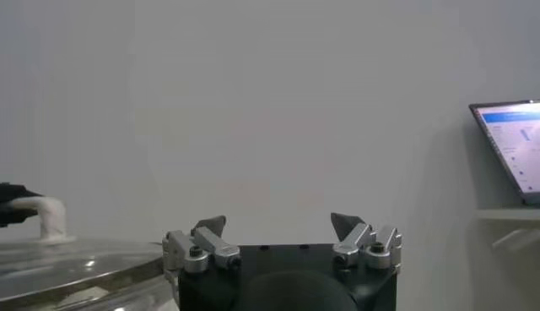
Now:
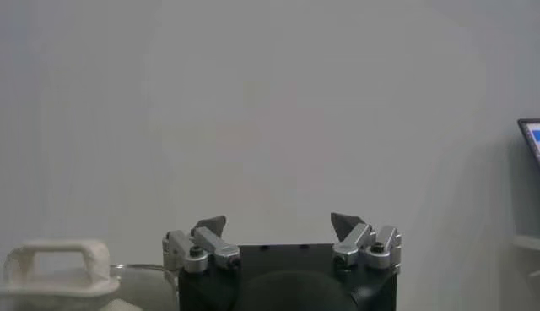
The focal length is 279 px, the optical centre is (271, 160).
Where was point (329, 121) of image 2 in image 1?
[299, 115]
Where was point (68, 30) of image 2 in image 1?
[35, 40]
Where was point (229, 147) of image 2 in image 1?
[204, 146]
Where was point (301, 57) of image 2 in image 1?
[269, 57]
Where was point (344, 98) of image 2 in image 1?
[312, 93]
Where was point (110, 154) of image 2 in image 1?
[82, 160]
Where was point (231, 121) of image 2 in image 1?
[205, 120]
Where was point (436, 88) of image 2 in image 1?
[395, 80]
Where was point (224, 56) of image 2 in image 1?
[195, 59]
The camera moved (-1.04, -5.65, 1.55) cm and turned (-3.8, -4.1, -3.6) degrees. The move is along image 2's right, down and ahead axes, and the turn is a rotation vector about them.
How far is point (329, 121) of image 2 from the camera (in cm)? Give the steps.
Same point in image 1: (299, 115)
Lens distortion: small
Corrected for the turn = (299, 115) rotated by (3.8, 4.1, 3.6) degrees = (323, 98)
Shift in y = 98 - 121 = -23 px
Pixels from centre = 98 - 160 = -62 px
Depth = (focal length · move down - pixels from centre · move ahead) / shift = (279 · (-5.65) - (-62) · 1.55) / (-23) = (-1576.35 - (-96.1)) / (-23) = -1480.25 / (-23) = 64.4 cm
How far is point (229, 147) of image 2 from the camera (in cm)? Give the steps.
Same point in image 1: (204, 146)
Lens distortion: small
Corrected for the turn = (204, 146) rotated by (3.8, 4.1, 3.6) degrees = (226, 124)
Shift in y = 124 - 147 = -23 px
Pixels from centre = 124 - 160 = -36 px
Depth = (focal length · move down - pixels from centre · move ahead) / shift = (279 · (-5.65) - (-36) · 1.55) / (-23) = (-1576.35 - (-55.8)) / (-23) = -1520.55 / (-23) = 66.1 cm
